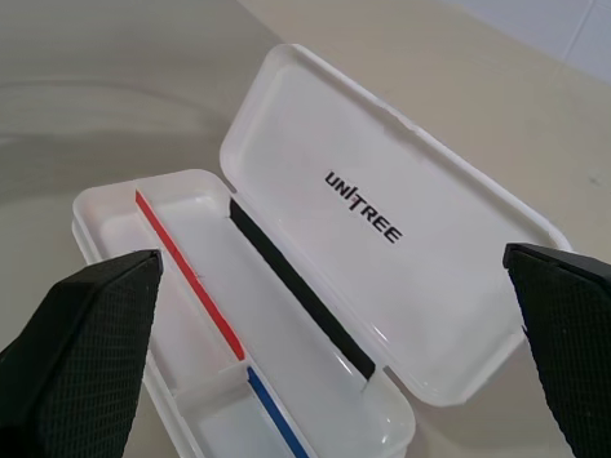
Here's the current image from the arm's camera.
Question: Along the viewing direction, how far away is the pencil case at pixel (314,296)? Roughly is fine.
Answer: ~10 in

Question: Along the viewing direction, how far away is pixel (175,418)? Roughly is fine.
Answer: ~8 in

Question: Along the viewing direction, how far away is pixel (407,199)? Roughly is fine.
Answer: ~8 in

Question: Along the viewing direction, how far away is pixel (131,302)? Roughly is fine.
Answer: ~3 in

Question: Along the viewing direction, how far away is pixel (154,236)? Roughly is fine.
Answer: ~11 in

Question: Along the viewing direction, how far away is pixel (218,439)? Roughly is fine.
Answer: ~8 in

